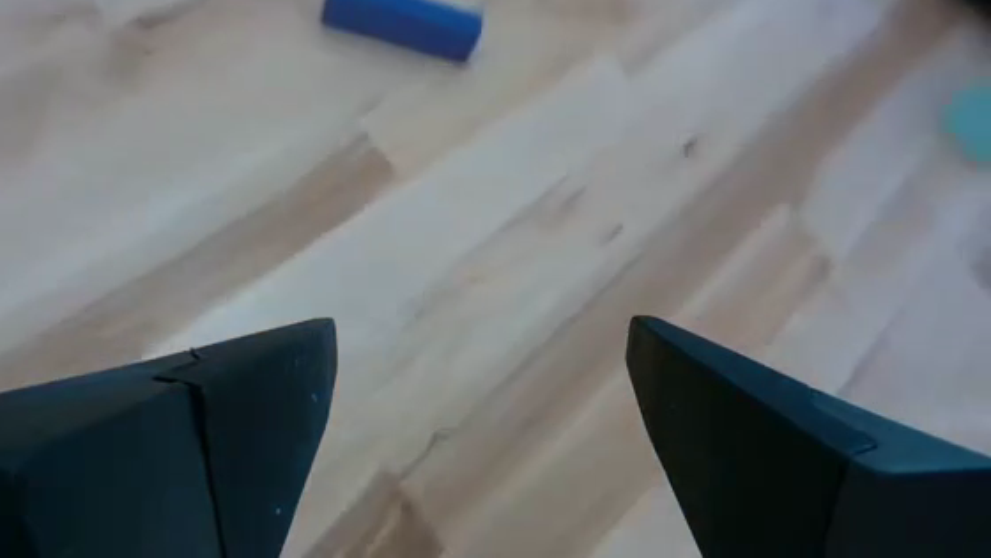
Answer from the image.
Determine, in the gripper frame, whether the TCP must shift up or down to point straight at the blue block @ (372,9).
Up.

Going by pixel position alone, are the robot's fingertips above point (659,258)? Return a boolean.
False.

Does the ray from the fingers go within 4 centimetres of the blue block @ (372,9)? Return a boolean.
False

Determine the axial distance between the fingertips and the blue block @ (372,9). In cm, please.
Approximately 19.6 centimetres.

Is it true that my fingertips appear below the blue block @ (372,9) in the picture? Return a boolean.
True.

